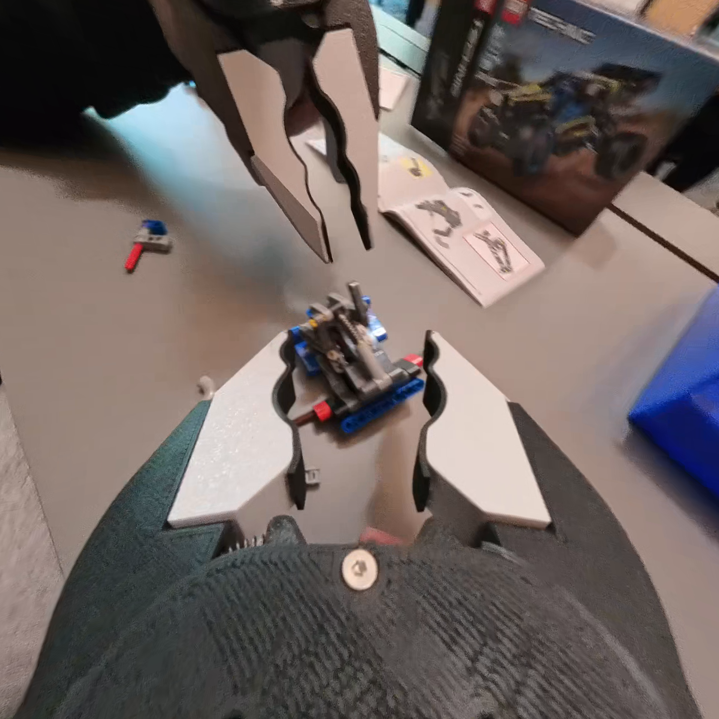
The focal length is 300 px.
Say whether the point at (73, 317) is located less than 13cm from the camera that shot this.
no
Say whether the point at (152, 493) is located less than 3cm from the camera that shot this.
no
Say whether the point at (368, 6) is located less than 7cm from the camera that shot this.
no
Say whether the point at (301, 540) is located less than 4cm from the camera that shot this.
no
Say whether the point at (645, 631) is located less than 2.8cm from the camera that shot this.
no
Say whether the point at (718, 446) is located less than 7cm from the camera that shot this.
no
how far apart the point at (645, 631) and the point at (73, 317)
26.8cm
Give me the direct distance from the point at (718, 446) to the point at (152, 493).
27.2cm
